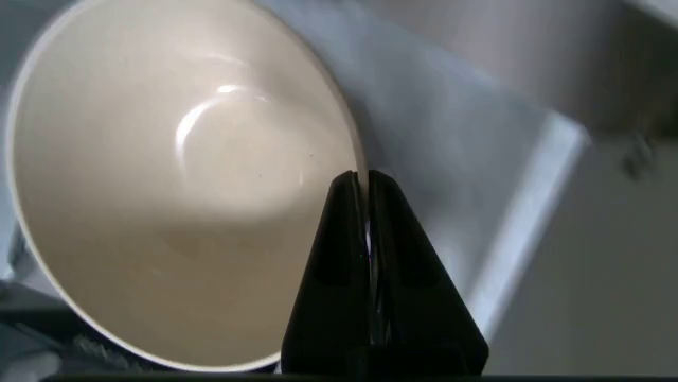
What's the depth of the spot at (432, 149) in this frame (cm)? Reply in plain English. The depth of the spot at (432, 149) is 60.7 centimeters.
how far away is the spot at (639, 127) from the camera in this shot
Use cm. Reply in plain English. Looking through the camera, the spot at (639, 127) is about 38.7 centimeters away.
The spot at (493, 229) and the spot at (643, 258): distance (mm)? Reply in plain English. The real-world distance between the spot at (493, 229) and the spot at (643, 258) is approximately 298 millimeters.
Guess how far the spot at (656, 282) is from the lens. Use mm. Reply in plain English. The spot at (656, 282) appears at a camera distance of 309 millimeters.
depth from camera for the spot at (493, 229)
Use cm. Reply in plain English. The range from the camera to the spot at (493, 229) is 62.7 centimeters.
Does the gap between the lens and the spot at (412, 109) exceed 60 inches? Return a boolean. False
